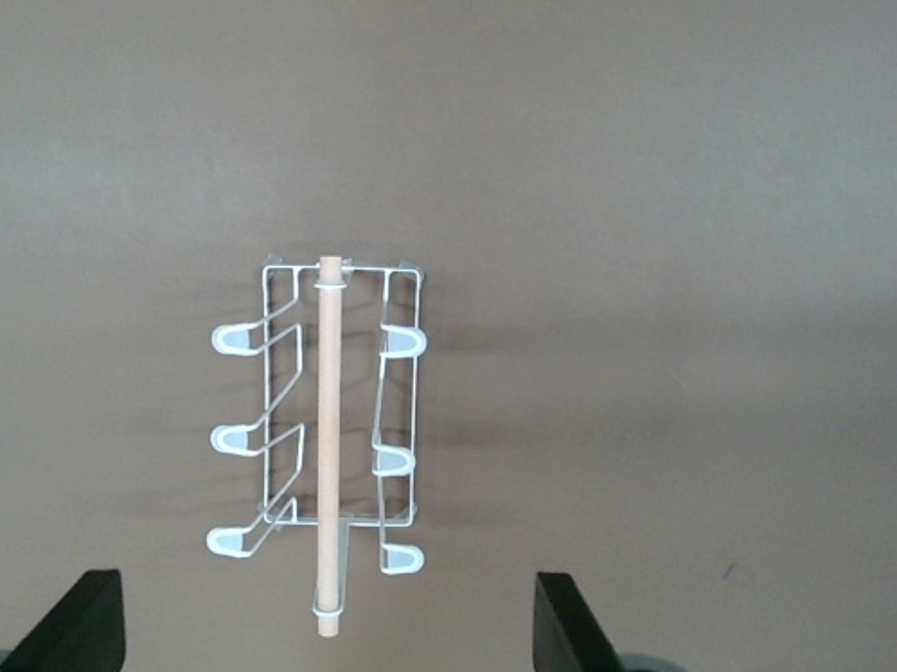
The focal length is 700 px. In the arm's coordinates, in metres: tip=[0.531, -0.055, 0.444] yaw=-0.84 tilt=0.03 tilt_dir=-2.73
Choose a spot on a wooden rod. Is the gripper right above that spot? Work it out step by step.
Wooden rod: pixel (328, 263)
Going straight down, the gripper lands at: (366, 361)
Gap right in the image ≈ -0.018 m
Gap up in the image ≈ 0.085 m
Image right, in the arm's axes = (cos(yaw), sin(yaw)) = (cos(-0.84), sin(-0.84)) = (0.667, -0.745)
Image up, in the arm's axes = (-sin(yaw), cos(yaw)) = (0.745, 0.667)
Move = gap right × image right + gap up × image up = -0.018 × (0.667, -0.745) + 0.085 × (0.745, 0.667) = (0.051, 0.070) m
Goal = tip + move = (0.531, -0.055) + (0.051, 0.070) = (0.582, 0.015) m
Distance to move = √(0.051² + 0.070²) = 0.087 m
Lined up (within 0.02 m)? 0.087 ≥ 0.02, so no
